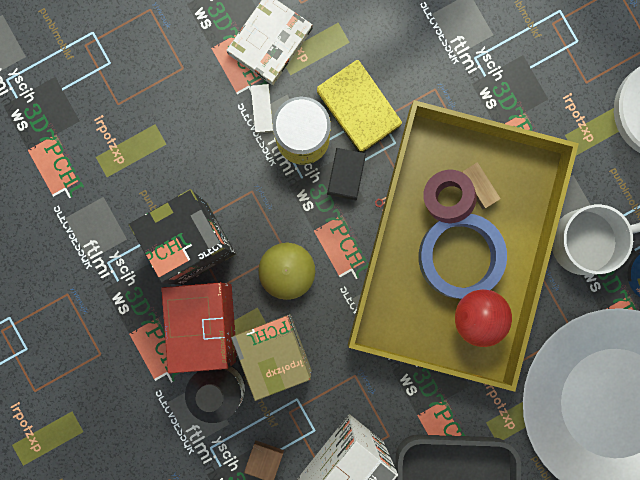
depth from camera for the bottle at (215, 394) 4.6 feet.
depth from camera for the point at (230, 43) 5.1 feet.
depth from camera for the sponge at (359, 106) 5.0 feet.
depth from camera for the point at (556, 46) 5.1 feet.
depth from camera for the block at (262, 109) 5.1 feet.
depth from camera for the point at (514, 381) 4.8 feet.
how far away is the point at (234, 47) from the camera in this shot The camera is 5.0 feet from the point at (234, 47).
The point at (361, 15) — depth? 5.1 feet or so.
